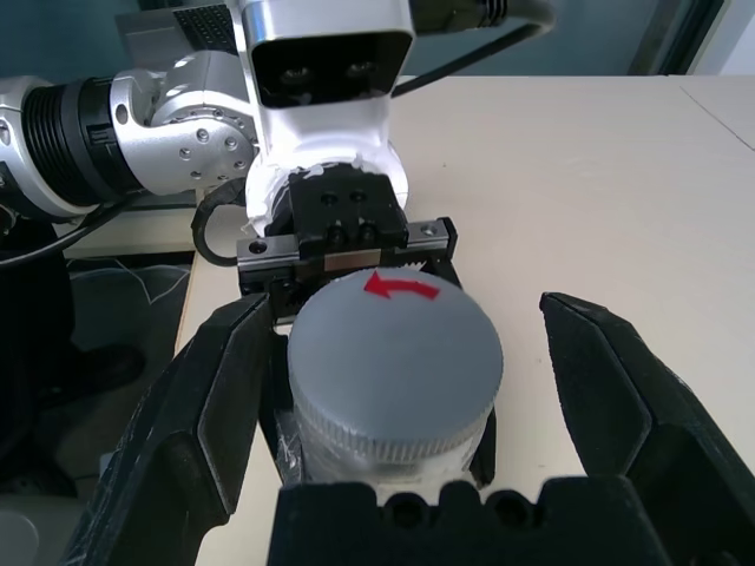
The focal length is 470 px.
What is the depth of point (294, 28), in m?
0.125
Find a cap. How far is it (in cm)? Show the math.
Location: (393, 354)
Edge pixels: (289, 365), (501, 365)
Span in the image = 501 - 289 = 212 px
True span: about 4.8 cm
Distance from the camera = focal length * true span / span in the image = 470 * 4.8 / 212 = 10.6 cm
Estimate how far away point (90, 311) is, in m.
1.113
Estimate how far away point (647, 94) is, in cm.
65.7
